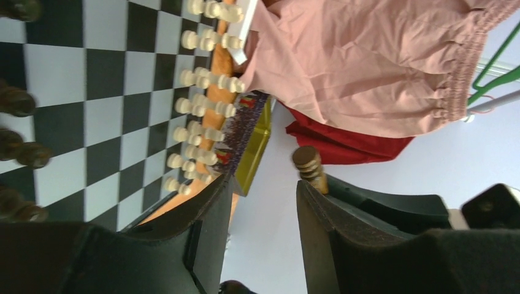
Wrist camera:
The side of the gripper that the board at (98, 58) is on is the left.
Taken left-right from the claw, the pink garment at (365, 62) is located 185 mm to the right.
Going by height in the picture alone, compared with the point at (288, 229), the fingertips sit higher.
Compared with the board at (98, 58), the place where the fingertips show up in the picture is lower.
